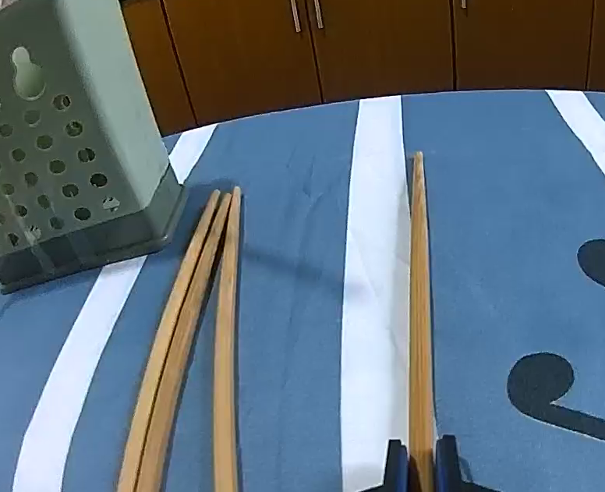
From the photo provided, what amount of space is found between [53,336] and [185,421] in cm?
10.1

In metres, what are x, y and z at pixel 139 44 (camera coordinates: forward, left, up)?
(1.232, 0.485, 0.579)

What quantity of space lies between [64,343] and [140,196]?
7.6 centimetres

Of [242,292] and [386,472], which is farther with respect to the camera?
[242,292]

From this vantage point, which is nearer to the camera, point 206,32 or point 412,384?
point 412,384

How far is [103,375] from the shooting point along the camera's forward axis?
6.97 inches

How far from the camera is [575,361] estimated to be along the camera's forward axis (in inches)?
5.07

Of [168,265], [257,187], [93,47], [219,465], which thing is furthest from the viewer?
[257,187]

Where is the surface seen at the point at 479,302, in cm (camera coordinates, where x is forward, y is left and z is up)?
(15.9, -6.1, -1.9)

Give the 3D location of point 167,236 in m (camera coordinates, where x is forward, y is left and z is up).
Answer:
(0.237, 0.069, 0.007)

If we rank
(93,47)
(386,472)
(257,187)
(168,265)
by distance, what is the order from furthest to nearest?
1. (257,187)
2. (168,265)
3. (93,47)
4. (386,472)

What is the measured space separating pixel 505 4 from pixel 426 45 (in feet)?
0.817

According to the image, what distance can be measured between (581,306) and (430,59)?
1.245 metres

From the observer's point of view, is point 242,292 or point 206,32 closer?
point 242,292

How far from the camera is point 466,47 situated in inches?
47.48

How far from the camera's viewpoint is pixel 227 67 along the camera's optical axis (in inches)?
50.49

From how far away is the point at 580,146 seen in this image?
0.763 ft

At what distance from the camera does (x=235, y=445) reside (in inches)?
5.35

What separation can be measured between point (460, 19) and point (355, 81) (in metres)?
0.337

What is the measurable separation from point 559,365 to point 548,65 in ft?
4.470

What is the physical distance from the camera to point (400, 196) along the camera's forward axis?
221mm

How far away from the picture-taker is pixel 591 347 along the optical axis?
13.1 centimetres

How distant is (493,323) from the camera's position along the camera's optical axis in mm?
149
